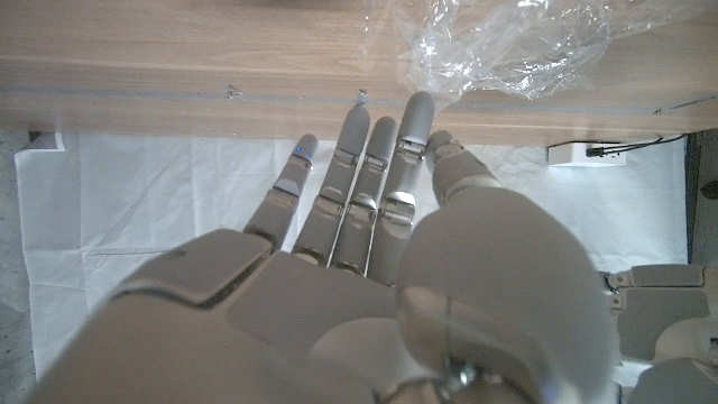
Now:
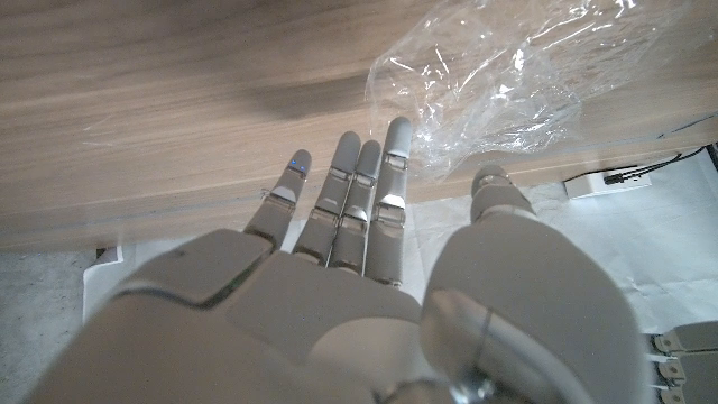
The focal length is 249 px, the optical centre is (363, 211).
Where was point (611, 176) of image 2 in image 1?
[594, 149]
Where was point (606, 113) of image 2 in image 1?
[622, 67]
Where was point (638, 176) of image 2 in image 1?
[617, 153]
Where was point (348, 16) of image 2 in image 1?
out of view
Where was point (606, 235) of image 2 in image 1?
[571, 205]
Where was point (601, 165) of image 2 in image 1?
[588, 135]
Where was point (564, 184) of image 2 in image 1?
[548, 150]
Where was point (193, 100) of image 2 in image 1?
out of view
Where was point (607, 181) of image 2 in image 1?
[589, 153]
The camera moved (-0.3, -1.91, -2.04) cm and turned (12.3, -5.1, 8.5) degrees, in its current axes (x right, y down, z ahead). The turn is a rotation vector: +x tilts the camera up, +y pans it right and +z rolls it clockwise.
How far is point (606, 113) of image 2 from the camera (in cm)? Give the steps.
Same point in image 1: (622, 67)
Lens distortion: small, but non-square pixels can throw off triangulation
Depth by eye ≈ 27.9 cm
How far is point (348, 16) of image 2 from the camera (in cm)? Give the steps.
Same point in image 1: out of view, so can't triangulate
Depth by eye ≈ 12.3 cm
